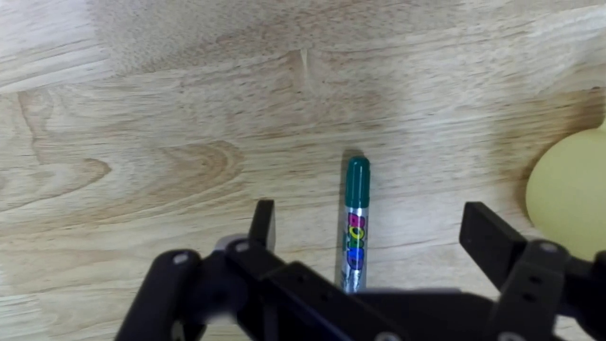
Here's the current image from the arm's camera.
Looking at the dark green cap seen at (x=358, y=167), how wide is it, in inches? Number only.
0.6
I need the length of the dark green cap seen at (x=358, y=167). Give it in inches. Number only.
1.4
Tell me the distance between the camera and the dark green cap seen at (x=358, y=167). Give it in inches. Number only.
9.2
